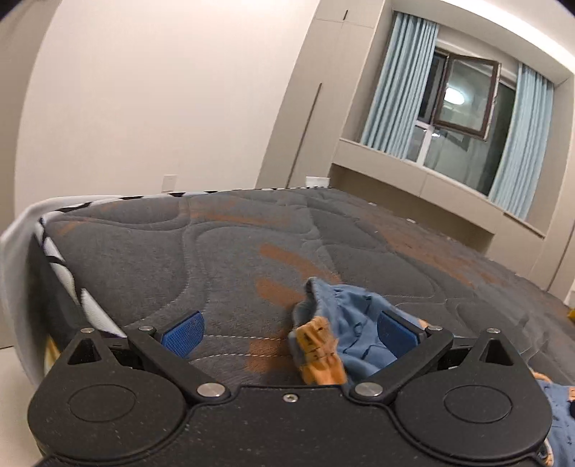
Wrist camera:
Which is further into the scene, the pants seen at (x=345, y=334) or the bed seen at (x=223, y=252)?
Answer: The bed.
What's the 3D distance the bed seen at (x=223, y=252) to point (x=266, y=89)? Roughly is fine.
Answer: Approximately 189 cm.
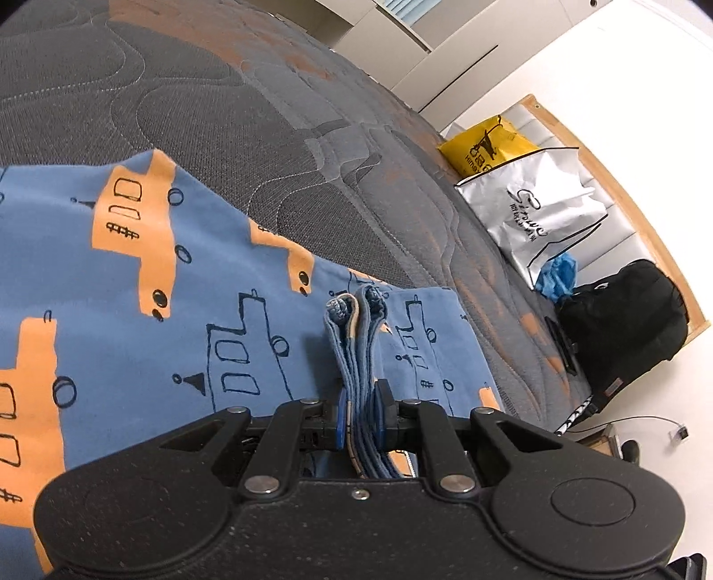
Which is further into the scene, point (x=315, y=142) or point (x=442, y=345)?
Answer: Point (x=315, y=142).
What's the 3D distance the black backpack seen at (x=624, y=316) to the grey quilted mattress seen at (x=223, y=111)? Roughly is fine.
Answer: Approximately 102 cm.
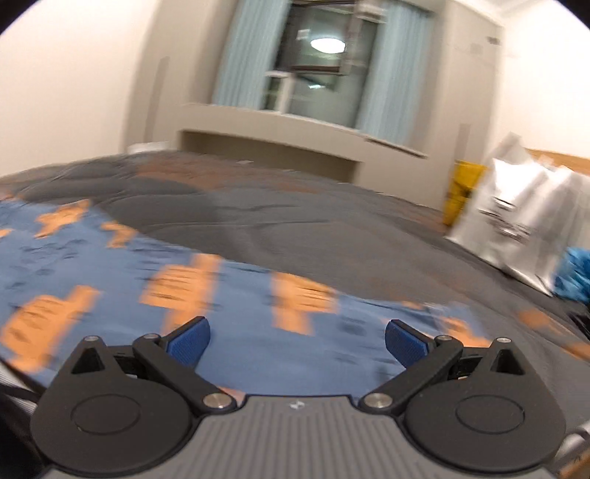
Which is further into the scene, the yellow bag seen at (x=460, y=191) or the silver bag seen at (x=523, y=221)?
Answer: The yellow bag.
What's the 3D distance the yellow bag seen at (x=460, y=191) to the silver bag seen at (x=523, y=221)? Roughly is fine.
Answer: Approximately 34 cm.
